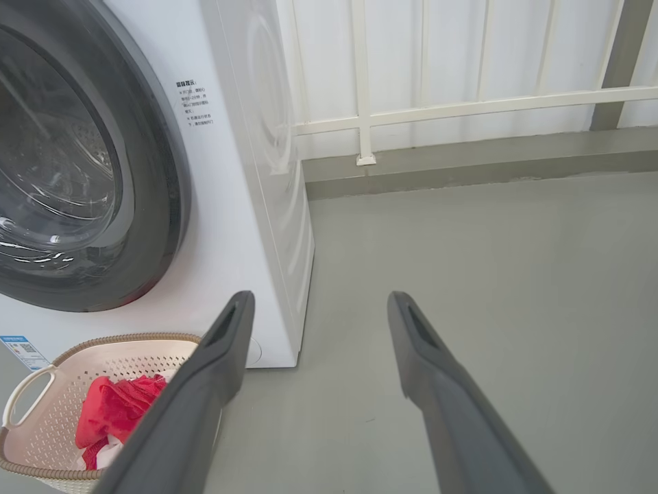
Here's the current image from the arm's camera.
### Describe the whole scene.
A white front-loading washing machine with a dark round door stands on a plain grey floor, with a laundry basket holding red and white cloth in front of it. Behind is a cream-white railing along a low grey ledge. The two dark fingers of a gripper reach in from the bottom of the view.

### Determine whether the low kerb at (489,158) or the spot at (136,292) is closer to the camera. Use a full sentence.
In the comparison between the low kerb at (489,158) and the spot at (136,292), the closer to the camera is the spot at (136,292).

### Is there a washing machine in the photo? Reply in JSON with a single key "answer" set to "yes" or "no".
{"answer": "yes"}

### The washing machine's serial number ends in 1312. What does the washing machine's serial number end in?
1312

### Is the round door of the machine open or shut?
Shut

